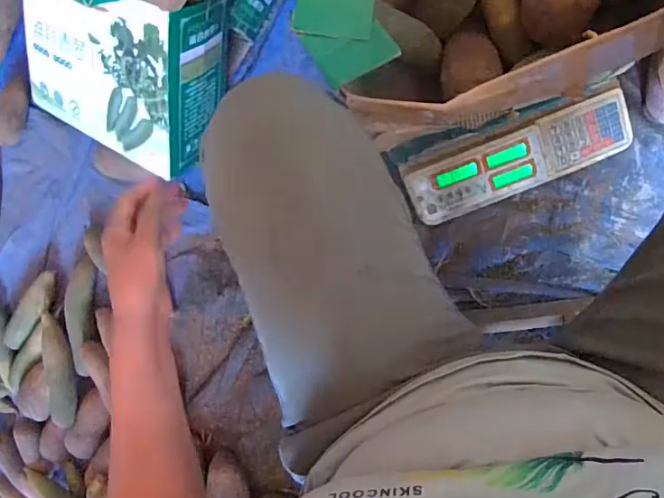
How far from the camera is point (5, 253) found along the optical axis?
94.9cm

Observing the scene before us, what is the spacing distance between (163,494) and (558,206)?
61.3cm

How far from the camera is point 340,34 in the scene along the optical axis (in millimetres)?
463

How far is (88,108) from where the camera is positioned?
2.492 ft

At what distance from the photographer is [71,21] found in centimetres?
68.1

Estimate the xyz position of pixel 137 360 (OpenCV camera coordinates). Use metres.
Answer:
(-0.153, 0.091, 0.417)

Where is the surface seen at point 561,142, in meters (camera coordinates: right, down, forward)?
(0.302, -0.134, 0.681)

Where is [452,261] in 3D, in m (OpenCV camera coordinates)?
(0.172, 0.020, 0.793)

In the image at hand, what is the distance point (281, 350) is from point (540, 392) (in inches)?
8.23

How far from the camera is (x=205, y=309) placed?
0.863 meters

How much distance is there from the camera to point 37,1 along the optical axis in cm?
70.0

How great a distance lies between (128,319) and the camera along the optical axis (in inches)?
16.60

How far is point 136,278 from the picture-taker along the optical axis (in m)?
0.425

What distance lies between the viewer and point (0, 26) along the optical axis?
0.928 metres
